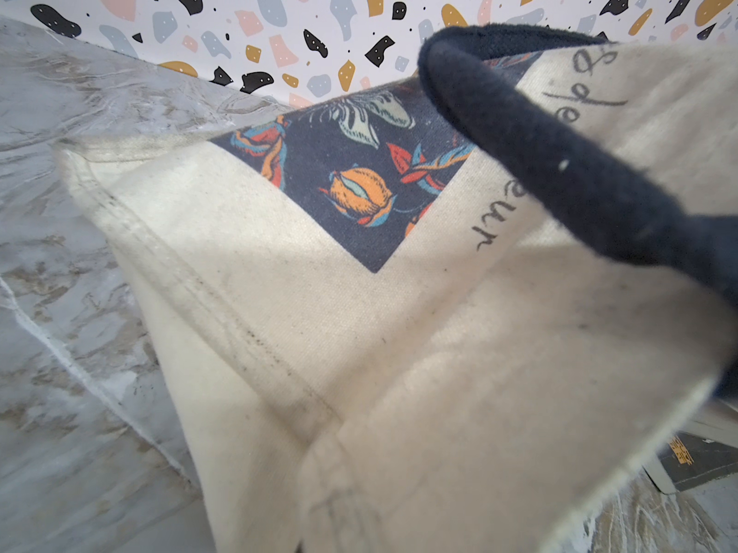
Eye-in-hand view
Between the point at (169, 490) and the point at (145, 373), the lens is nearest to the point at (169, 490).
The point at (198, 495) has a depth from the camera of 0.170 m.
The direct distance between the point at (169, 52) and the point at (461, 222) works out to 0.532 m.
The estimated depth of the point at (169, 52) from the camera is 0.441 m.
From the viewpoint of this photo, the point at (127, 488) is 0.160 m away.
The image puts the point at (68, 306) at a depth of 0.202 m.
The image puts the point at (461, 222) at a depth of 0.116 m.
